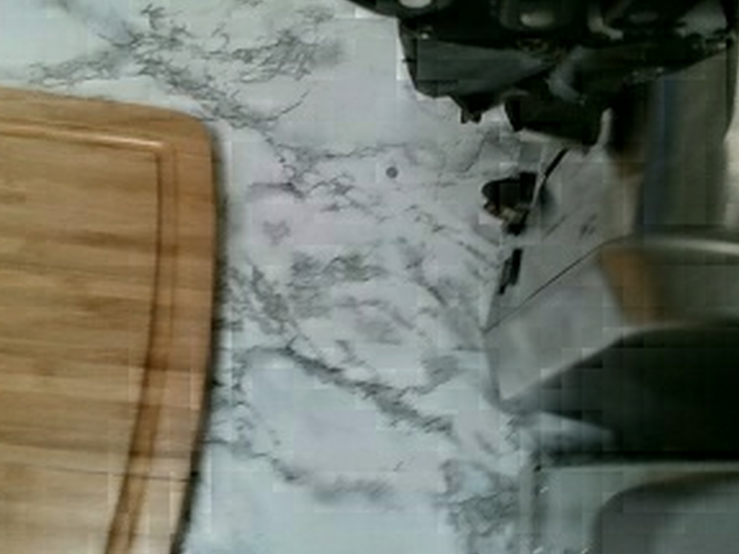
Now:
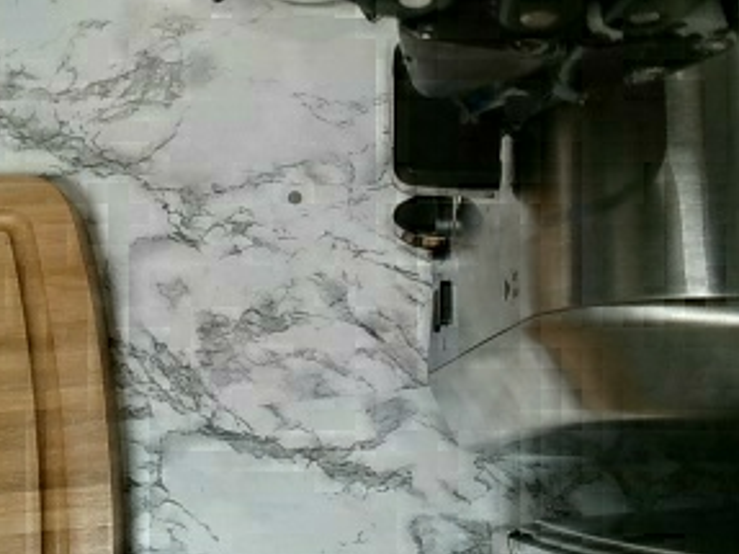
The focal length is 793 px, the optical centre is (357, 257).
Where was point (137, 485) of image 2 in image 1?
[219, 385]
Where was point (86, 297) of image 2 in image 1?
[210, 218]
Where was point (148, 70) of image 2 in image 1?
[287, 47]
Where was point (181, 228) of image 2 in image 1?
[292, 180]
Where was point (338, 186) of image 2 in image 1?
[430, 170]
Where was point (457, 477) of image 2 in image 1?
[490, 433]
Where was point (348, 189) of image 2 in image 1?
[438, 173]
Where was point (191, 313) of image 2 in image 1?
[289, 252]
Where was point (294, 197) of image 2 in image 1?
[391, 172]
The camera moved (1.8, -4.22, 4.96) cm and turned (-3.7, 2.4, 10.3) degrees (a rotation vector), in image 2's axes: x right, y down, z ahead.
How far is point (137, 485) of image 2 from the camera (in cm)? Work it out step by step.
Same point in image 1: (219, 385)
Lens distortion: small
With the camera's turn undone = (219, 385) rotated by (3.7, -2.4, -10.3) degrees = (207, 359)
Parallax in y = 359 − 485 = -126 px
Pixels from centre = 359 − 257 = 102 px
Depth = (focal length × move down − pixels from centre × move ahead) ÷ parallax = (793 × (-4.22) − 102 × 4.96) ÷ (-126) = (-3346.46 − 505.92) ÷ (-126) = -3852.38 ÷ (-126) = 30.6 cm
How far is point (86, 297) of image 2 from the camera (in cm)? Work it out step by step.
Same point in image 1: (210, 218)
Lens distortion: small
With the camera's turn undone = (210, 218) rotated by (3.7, -2.4, -10.3) degrees = (166, 196)
Parallax in y = 196 − 297 = -101 px
Pixels from centre = 196 − 257 = -61 px
Depth = (focal length × move down − pixels from centre × move ahead) ÷ parallax = (793 × (-4.22) − (-61) × 4.96) ÷ (-101) = (-3346.46 − (-302.56)) ÷ (-101) = -3043.9 ÷ (-101) = 30.1 cm
